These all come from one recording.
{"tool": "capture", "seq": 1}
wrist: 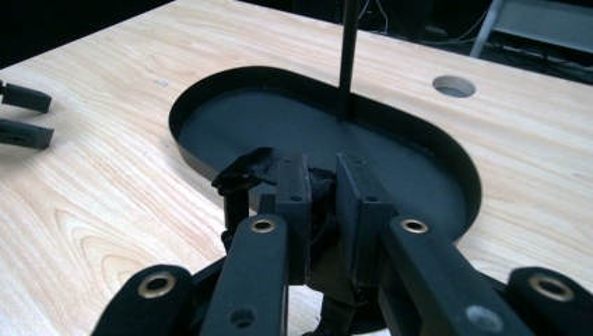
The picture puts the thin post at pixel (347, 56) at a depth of 27 cm.
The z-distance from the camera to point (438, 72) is 39 cm.
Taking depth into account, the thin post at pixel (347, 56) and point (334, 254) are 22 cm apart.
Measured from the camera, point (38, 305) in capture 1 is 21 cm away.
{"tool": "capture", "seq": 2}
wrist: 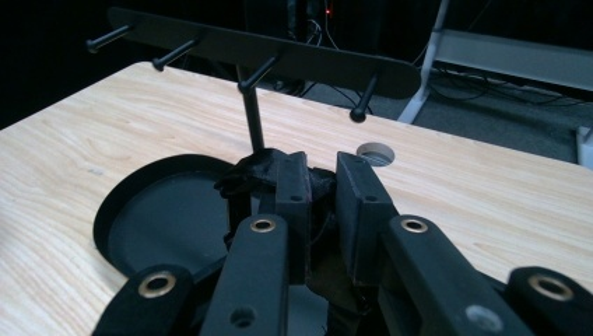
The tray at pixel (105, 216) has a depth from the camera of 32 cm.
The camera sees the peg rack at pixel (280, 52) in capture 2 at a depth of 20 cm.
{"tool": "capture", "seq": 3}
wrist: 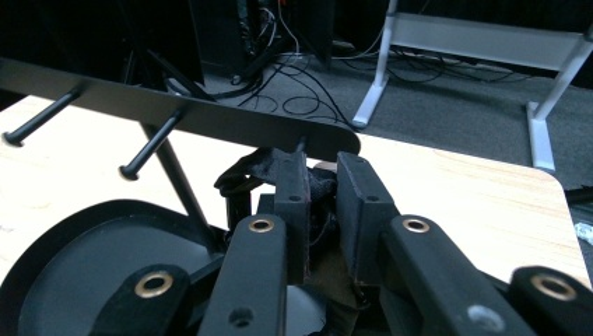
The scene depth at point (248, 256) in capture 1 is 6 cm.
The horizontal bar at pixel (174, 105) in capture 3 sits 15 cm from the camera.
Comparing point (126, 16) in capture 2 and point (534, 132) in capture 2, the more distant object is point (534, 132) in capture 2.
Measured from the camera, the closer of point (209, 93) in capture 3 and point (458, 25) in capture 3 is point (458, 25) in capture 3.
